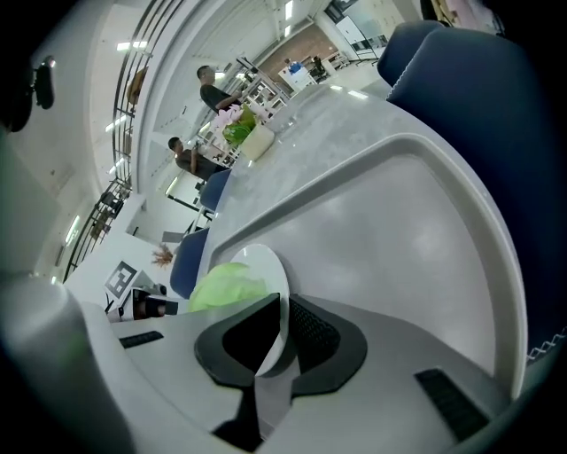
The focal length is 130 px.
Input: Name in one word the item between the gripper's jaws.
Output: Plate
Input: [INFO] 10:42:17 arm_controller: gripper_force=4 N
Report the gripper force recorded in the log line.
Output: 4 N
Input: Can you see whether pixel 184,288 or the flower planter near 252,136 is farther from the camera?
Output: Pixel 184,288.
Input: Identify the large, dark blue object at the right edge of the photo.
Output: A chair
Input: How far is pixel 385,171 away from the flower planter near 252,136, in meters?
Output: 0.420 meters.
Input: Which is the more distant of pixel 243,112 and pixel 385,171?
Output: Pixel 243,112.
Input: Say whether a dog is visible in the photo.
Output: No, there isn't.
